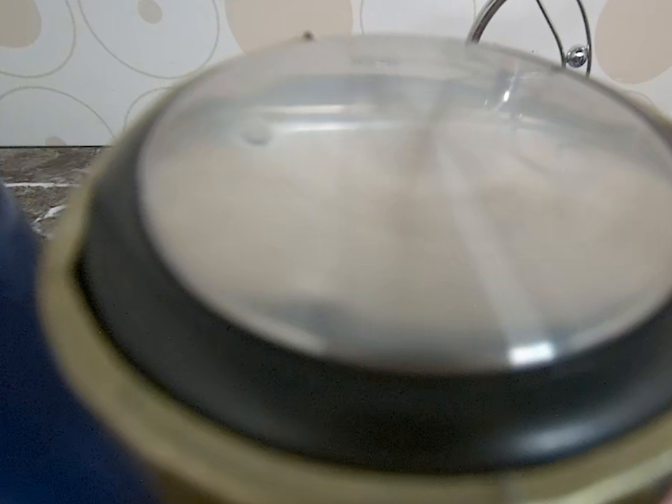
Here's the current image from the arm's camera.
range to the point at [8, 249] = 3.6 inches
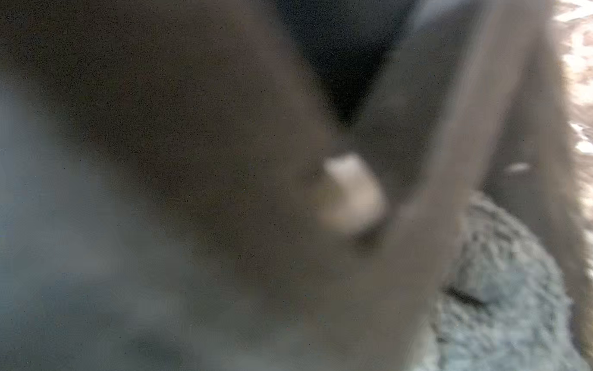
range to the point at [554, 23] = 7.2 inches
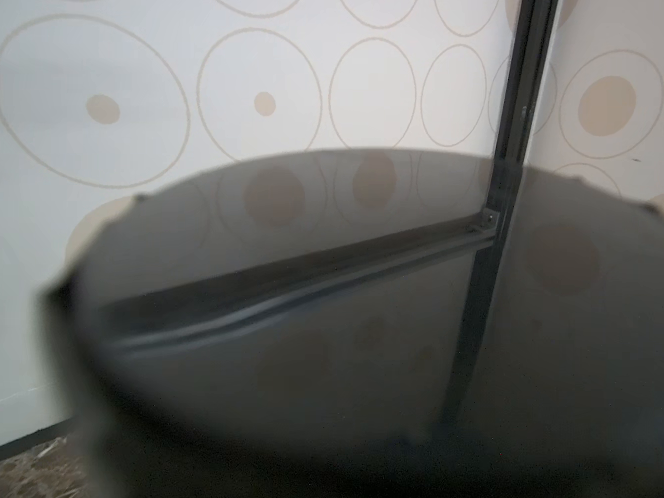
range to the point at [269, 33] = 10.7 inches
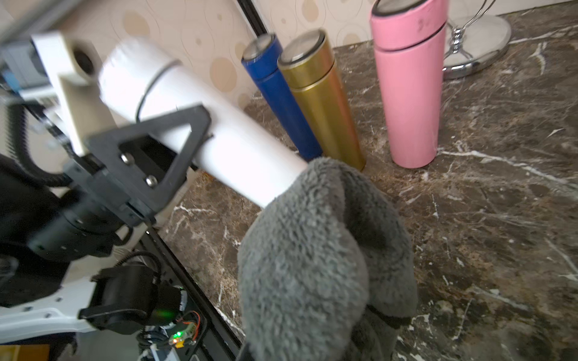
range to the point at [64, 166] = 5.6 inches
